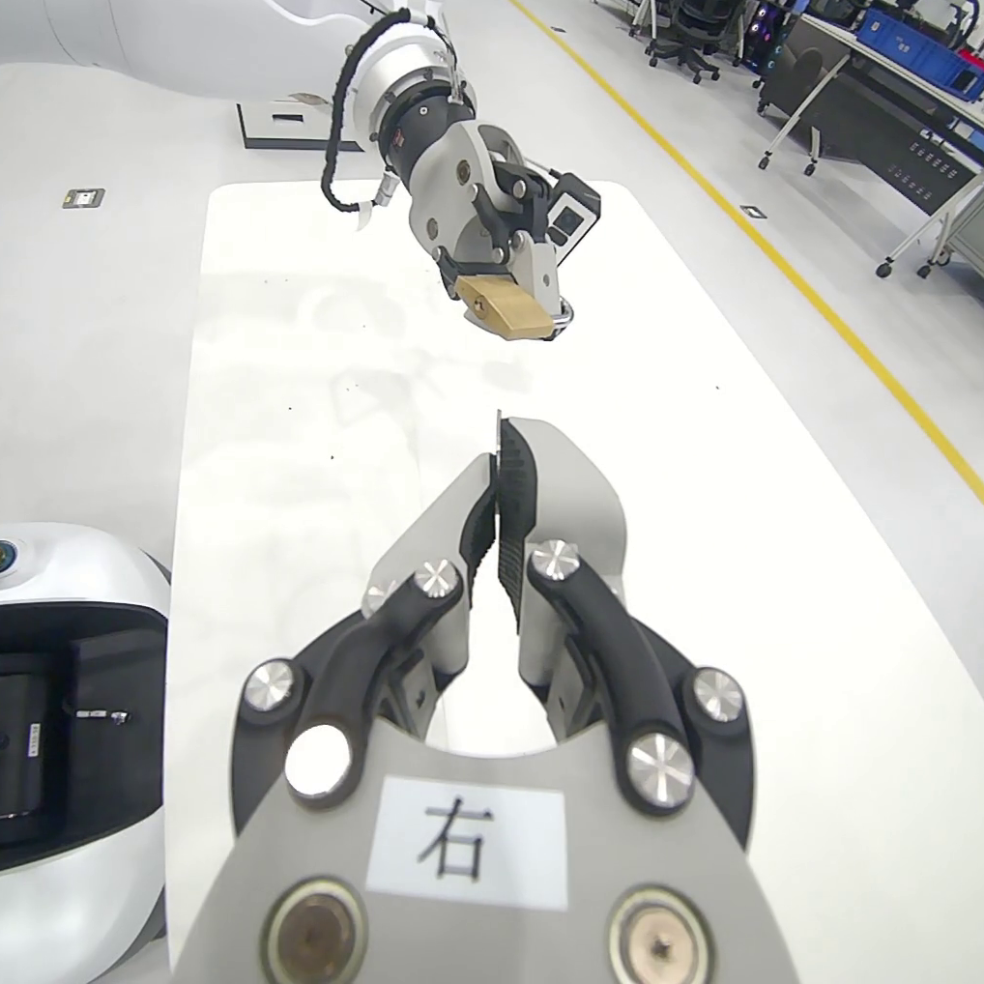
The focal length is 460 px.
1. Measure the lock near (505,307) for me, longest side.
2.1 inches
